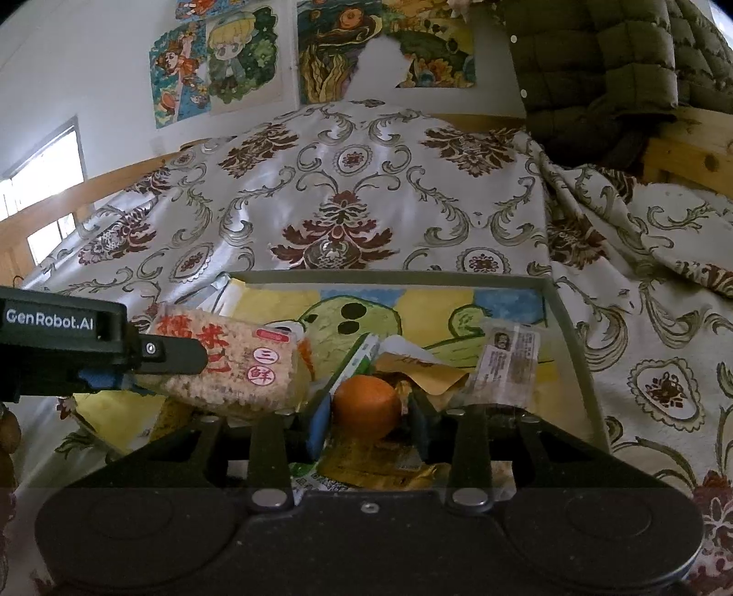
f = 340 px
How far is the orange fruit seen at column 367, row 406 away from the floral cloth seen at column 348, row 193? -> About 42.9 centimeters apart.
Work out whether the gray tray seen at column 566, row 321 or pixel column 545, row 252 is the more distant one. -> Pixel column 545, row 252 is further.
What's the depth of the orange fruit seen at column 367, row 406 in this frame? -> The camera is 13.1 centimeters from the orange fruit seen at column 367, row 406.
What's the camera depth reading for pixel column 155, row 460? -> I'd estimate 6.1 centimeters.
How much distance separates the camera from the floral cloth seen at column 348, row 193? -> Roughly 49.6 centimeters from the viewpoint.
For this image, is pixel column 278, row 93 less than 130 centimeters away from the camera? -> yes
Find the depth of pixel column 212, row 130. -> Approximately 92.8 centimeters.
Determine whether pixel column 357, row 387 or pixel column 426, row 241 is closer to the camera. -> Pixel column 357, row 387 is nearer the lens.
